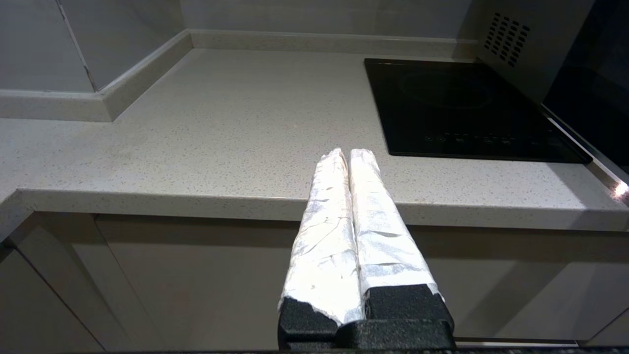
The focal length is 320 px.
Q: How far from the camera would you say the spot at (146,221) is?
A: 45.1 centimetres.
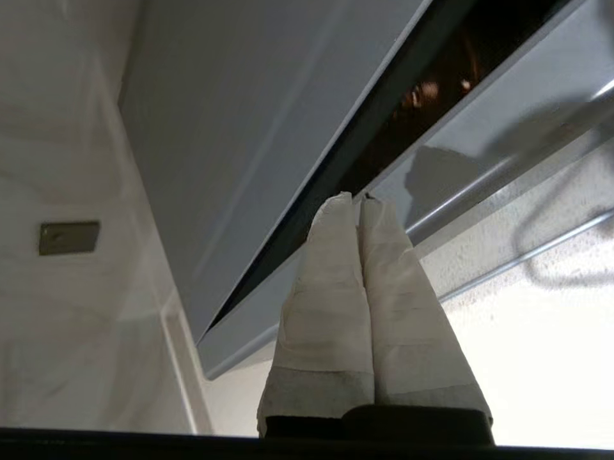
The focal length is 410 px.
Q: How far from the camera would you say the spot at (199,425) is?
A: 102.3 centimetres.
